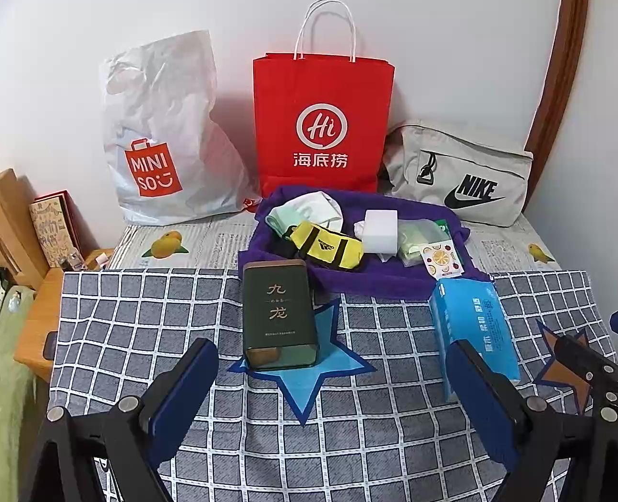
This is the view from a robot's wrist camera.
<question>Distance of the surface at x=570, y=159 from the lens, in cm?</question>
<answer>51.1</answer>
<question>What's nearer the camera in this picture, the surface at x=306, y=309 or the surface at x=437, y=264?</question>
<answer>surface at x=306, y=309</answer>
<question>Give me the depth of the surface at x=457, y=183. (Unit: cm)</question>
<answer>50.7</answer>
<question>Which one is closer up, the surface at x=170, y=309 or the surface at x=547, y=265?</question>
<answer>surface at x=170, y=309</answer>
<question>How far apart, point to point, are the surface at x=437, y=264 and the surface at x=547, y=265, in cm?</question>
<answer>30.8</answer>
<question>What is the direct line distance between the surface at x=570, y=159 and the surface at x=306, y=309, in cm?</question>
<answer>76.8</answer>
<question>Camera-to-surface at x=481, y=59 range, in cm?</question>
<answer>47.9</answer>
